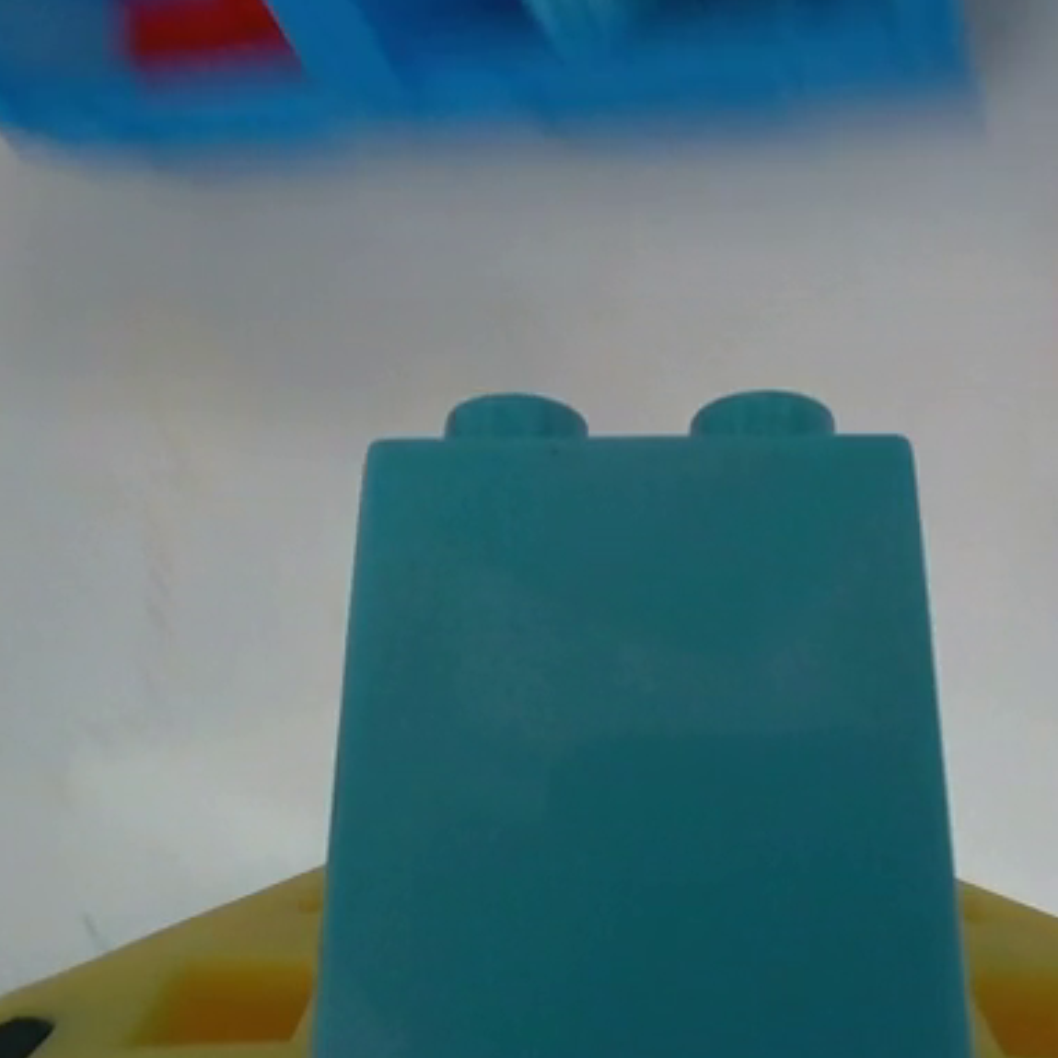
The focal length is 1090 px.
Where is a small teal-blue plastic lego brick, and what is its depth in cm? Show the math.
Pixel: (642, 946)
Edges: (338, 788), (943, 788)
Apparent span = 943 − 338 = 605 px
Physical span ≈ 3.1 cm
Depth = focal length × physical span / apparent span = 1090 × 3.1 / 605 = 5.6 cm
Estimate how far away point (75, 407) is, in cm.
42.0
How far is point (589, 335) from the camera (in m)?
0.322
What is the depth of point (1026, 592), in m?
0.270
